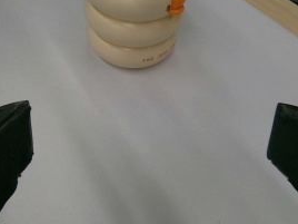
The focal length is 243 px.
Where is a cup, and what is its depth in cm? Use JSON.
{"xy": [135, 9], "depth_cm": 20.1}
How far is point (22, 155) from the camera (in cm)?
8.2
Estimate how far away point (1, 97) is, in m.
0.25
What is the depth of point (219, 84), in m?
0.26
